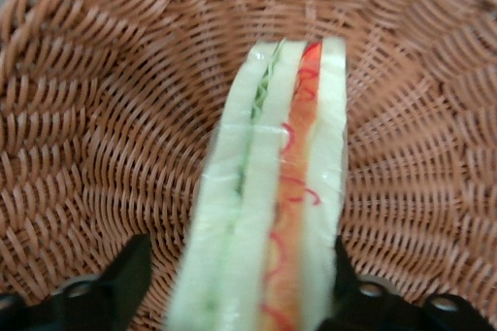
Q: What's the left-right separation from the fingertips to the sandwich seen at (x=279, y=180), in metres?
A: right 0.017
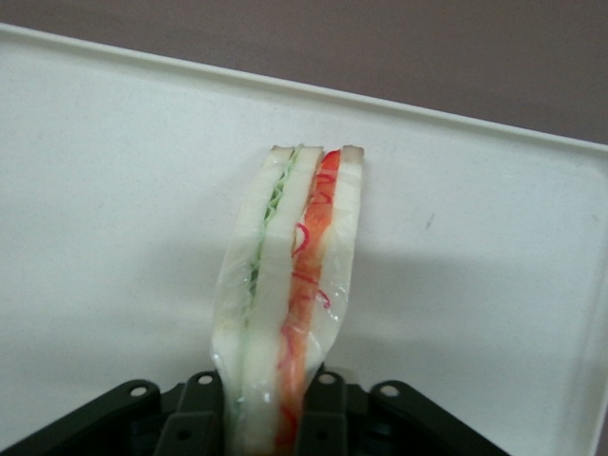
Q: What's the left-right separation from the fingertips to the sandwich seen at (x=290, y=285), in metres?
A: right 0.006
